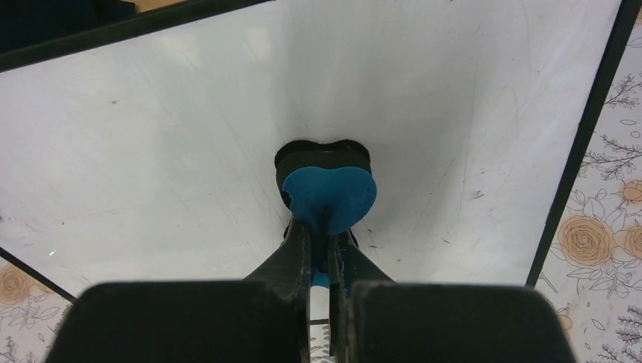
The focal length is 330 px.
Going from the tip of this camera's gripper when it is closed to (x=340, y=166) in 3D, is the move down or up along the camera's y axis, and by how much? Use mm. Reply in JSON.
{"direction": "up", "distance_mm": 24}

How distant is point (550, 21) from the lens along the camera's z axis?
0.324 feet

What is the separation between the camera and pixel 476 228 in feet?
0.522

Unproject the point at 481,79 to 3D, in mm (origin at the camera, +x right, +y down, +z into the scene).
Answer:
(53, -35, 109)

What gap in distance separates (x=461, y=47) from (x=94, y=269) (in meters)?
0.219

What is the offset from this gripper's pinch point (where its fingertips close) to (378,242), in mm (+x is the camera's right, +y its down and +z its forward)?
(29, 12, 19)

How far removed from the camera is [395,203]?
0.149 metres

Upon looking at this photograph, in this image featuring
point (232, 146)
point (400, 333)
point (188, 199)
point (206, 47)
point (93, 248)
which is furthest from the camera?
point (93, 248)

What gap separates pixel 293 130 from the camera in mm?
125

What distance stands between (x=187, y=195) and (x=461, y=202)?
0.408 feet

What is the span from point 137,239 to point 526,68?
7.47 inches

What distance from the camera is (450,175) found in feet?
0.448

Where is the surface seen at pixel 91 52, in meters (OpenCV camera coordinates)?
(-0.077, -0.044, 0.108)

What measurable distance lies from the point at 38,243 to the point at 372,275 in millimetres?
191

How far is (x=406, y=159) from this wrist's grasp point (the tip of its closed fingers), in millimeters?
47

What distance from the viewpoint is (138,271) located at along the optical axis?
19.0 cm

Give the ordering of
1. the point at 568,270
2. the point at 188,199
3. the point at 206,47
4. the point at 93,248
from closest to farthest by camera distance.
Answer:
the point at 206,47, the point at 188,199, the point at 93,248, the point at 568,270

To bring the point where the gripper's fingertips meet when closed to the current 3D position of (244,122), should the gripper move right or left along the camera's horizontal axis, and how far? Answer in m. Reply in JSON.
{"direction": "left", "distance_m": 0.029}

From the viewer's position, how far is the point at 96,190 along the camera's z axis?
14.9 cm

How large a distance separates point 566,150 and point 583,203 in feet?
0.570

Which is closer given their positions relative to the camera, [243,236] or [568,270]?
[243,236]

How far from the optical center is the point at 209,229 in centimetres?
16.5

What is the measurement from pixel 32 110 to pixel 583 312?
349mm

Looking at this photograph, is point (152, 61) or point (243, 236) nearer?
point (152, 61)

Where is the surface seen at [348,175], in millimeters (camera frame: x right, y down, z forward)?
(9, -4, 115)

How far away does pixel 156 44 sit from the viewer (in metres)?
0.104

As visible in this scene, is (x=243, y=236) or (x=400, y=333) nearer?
(x=400, y=333)
